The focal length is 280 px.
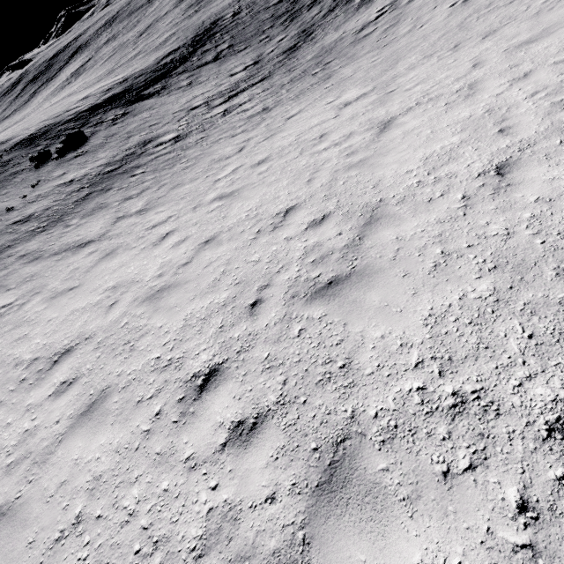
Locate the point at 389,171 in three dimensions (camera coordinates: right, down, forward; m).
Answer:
(2.40, -2.48, 6.32)

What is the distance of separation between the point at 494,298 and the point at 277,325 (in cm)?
285

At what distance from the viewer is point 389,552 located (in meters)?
2.28

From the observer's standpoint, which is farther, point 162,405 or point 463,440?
point 162,405

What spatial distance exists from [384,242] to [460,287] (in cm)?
149

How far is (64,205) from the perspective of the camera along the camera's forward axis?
47.3 ft

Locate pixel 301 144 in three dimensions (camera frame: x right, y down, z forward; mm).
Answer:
(675, -4696, 9602)

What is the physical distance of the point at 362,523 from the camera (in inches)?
97.0

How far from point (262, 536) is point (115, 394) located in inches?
131

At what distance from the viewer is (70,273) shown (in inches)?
358

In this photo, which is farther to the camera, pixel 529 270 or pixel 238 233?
pixel 238 233

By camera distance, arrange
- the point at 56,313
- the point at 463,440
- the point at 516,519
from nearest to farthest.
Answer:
the point at 516,519
the point at 463,440
the point at 56,313

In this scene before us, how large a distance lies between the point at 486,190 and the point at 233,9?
39020 mm

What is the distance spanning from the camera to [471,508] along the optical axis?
2254 millimetres

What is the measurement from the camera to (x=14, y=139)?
86.8 feet

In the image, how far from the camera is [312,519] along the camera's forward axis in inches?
103

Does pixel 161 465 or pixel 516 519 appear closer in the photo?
pixel 516 519

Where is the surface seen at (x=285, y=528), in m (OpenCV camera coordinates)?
(0.04, 2.31, 2.65)

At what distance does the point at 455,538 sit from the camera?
7.15ft

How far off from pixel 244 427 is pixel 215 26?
39195 mm

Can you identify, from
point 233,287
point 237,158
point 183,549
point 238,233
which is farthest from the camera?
point 237,158

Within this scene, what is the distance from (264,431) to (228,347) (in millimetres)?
1484

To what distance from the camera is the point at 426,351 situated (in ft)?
10.7
